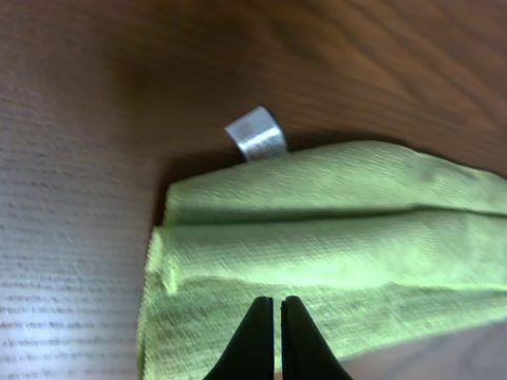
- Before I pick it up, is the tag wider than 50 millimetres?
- No.
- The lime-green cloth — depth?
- ~190 millimetres.
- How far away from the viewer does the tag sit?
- ~170 millimetres.
